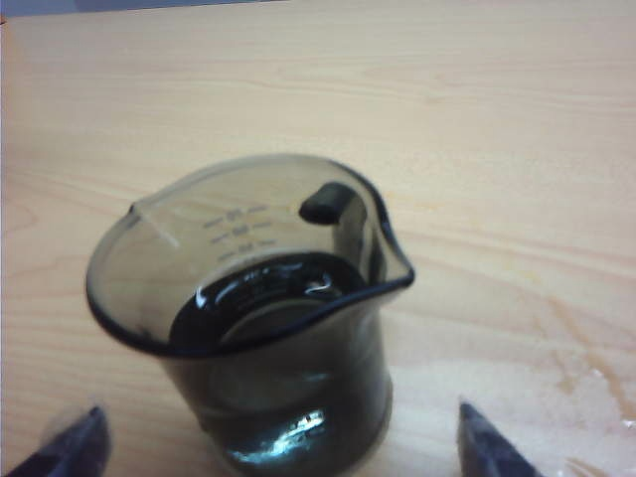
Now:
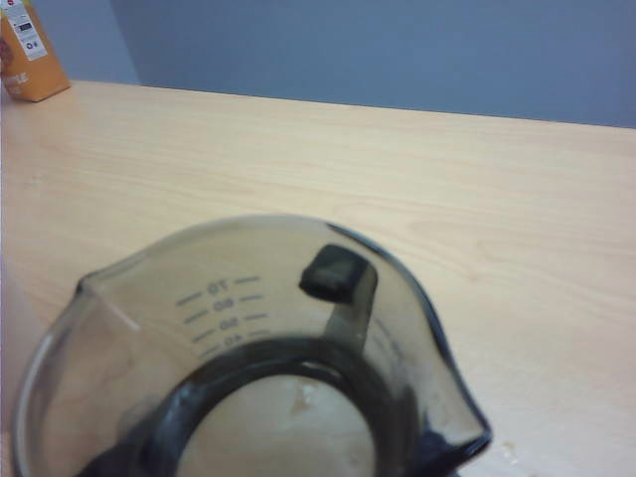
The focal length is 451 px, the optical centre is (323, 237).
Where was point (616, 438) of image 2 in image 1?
[598, 200]
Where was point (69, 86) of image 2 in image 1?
[5, 21]
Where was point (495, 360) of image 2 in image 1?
[456, 157]
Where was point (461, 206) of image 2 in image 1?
[419, 52]
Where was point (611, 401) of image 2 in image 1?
[589, 172]
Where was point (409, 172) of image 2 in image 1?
[364, 36]
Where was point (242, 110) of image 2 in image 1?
[187, 15]
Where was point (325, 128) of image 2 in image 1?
[274, 17]
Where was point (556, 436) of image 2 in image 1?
[528, 206]
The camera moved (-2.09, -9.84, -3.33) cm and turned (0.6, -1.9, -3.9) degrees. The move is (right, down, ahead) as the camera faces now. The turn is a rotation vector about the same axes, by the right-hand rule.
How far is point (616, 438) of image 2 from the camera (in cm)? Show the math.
In image 1: (598, 200)
Lens distortion: small
With the camera's turn undone = (598, 200) rotated by (-0.6, 1.9, 3.9) degrees = (621, 224)
Shift in y = 224 - 438 = -214 px
Pixels from centre = 224 - 237 = -13 px
Depth = (focal length × move down - pixels from centre × move ahead) / shift = (451 × (-9.84) - (-13) × (-3.33)) / (-214) = (-4437.84 - 43.29) / (-214) = -4481.13 / (-214) = 20.9 cm
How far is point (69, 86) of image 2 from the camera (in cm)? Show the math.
In image 1: (5, 21)
Lens distortion: small
With the camera's turn undone = (5, 21) rotated by (-0.6, 1.9, 3.9) degrees = (43, 11)
Shift in y = 11 - 86 = -75 px
Pixels from centre = 11 - 237 = -226 px
Depth = (focal length × move down - pixels from centre × move ahead) / shift = (451 × (-9.84) - (-226) × (-3.33)) / (-75) = (-4437.84 - 752.58) / (-75) = -5190.42 / (-75) = 69.2 cm
